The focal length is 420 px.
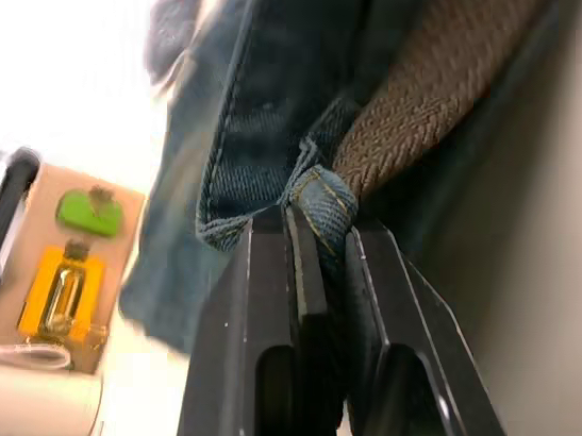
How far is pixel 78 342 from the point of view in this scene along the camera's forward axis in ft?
1.539

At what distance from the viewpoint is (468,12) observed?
0.097 meters

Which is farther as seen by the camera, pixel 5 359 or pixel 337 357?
pixel 5 359

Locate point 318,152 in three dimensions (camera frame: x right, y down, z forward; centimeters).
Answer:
(0.7, -1.6, 10.3)

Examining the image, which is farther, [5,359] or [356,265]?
[5,359]

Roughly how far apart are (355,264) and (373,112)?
0.045m

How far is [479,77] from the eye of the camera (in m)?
0.093

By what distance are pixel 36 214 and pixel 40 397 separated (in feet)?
0.659

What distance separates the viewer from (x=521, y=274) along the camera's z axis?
0.096 m

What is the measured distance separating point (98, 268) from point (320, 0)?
46.6 cm

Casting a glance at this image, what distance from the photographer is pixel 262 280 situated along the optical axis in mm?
62

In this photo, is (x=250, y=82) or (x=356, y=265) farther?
(x=250, y=82)

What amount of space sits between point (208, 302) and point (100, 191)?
20.13 inches

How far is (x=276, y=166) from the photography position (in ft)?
0.363

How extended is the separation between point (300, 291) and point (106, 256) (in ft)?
1.640

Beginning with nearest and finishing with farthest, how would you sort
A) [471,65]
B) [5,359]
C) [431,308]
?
1. [431,308]
2. [471,65]
3. [5,359]

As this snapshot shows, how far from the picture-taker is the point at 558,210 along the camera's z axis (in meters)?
0.094

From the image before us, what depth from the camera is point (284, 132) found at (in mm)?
113

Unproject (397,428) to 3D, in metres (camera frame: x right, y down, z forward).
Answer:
(0.016, 0.031, 0.062)

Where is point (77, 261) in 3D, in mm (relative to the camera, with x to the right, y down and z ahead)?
(-252, 51, 488)

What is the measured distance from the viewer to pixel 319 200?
0.256 feet

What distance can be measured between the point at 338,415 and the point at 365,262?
0.026 m

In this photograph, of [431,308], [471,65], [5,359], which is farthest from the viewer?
[5,359]
